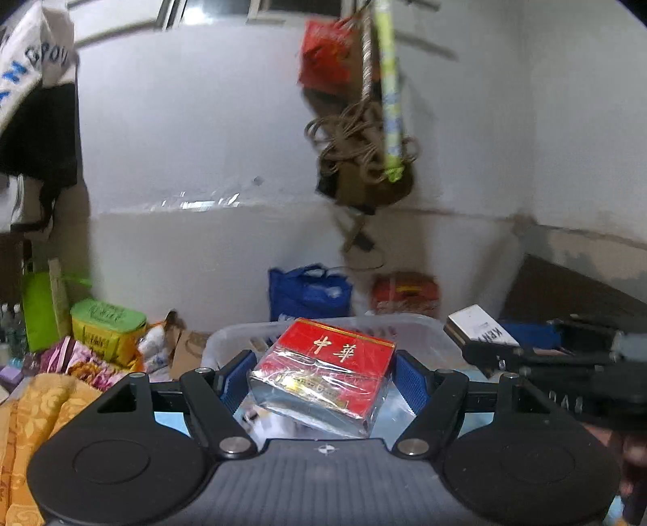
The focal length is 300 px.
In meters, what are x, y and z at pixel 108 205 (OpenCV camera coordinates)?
(-0.720, -0.273, 0.800)

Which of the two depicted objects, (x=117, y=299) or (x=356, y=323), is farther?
(x=117, y=299)

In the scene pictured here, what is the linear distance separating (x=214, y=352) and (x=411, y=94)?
104.2 centimetres

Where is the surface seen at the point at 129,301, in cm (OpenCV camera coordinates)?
(-68.3, 5.2, 91.0)

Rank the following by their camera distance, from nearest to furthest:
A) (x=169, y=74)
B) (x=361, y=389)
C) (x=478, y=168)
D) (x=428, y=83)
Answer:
(x=361, y=389) → (x=169, y=74) → (x=428, y=83) → (x=478, y=168)

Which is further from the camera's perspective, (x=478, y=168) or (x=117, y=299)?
(x=478, y=168)

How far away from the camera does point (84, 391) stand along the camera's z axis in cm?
59.2

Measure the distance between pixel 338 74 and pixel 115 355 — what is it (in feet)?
3.52

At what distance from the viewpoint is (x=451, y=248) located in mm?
1090

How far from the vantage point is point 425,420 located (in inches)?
2.75

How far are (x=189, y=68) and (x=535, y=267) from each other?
5.025 ft

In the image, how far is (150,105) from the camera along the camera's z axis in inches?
28.81

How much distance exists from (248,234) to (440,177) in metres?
0.71

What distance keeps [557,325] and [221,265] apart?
0.93 m

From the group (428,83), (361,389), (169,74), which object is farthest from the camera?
(428,83)

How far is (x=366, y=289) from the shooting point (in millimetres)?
1073

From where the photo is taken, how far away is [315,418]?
119 mm

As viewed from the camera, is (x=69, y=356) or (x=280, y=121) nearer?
(x=69, y=356)

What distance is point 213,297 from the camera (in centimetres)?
97.3

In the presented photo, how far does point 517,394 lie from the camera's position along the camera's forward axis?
0.08 m

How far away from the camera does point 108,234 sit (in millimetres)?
827

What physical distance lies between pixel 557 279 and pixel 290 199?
107.1 centimetres

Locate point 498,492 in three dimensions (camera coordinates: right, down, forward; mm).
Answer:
(33, 39, 39)
